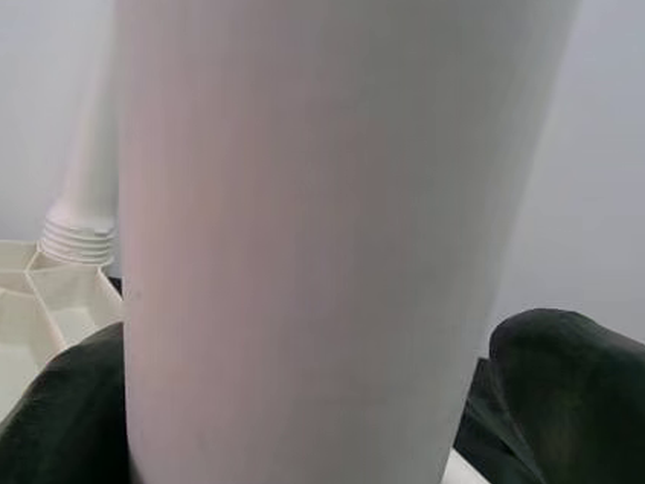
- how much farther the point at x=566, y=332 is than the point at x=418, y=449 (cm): 2.3
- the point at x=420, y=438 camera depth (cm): 6.2
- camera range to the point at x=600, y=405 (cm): 7.3
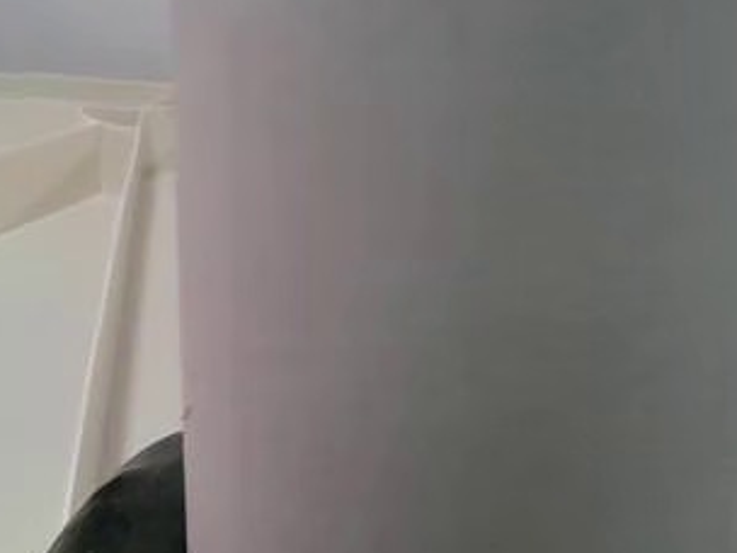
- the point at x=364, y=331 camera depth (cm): 5.1
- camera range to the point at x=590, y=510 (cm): 5.1
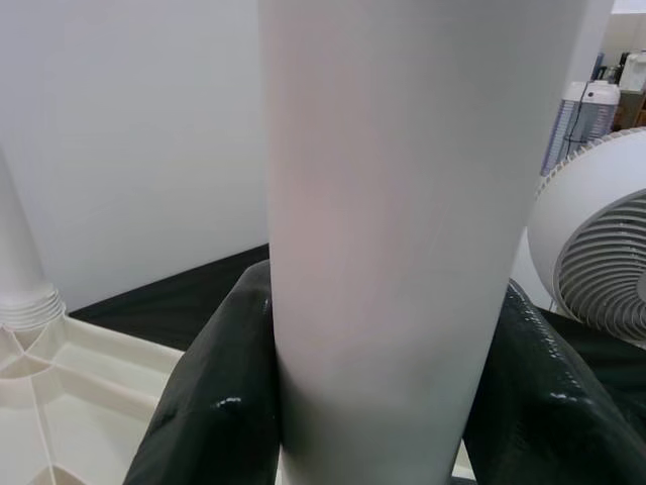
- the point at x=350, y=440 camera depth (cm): 6.1
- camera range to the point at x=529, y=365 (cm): 5.8
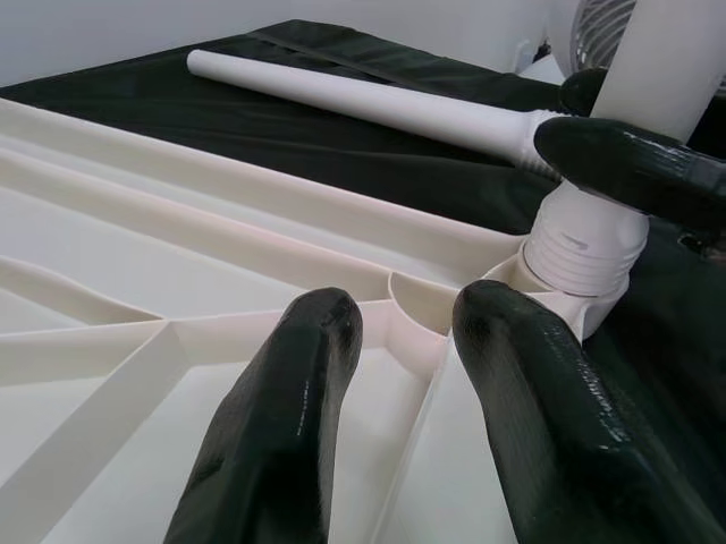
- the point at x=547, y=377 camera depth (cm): 6.2
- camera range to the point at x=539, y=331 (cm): 7.0
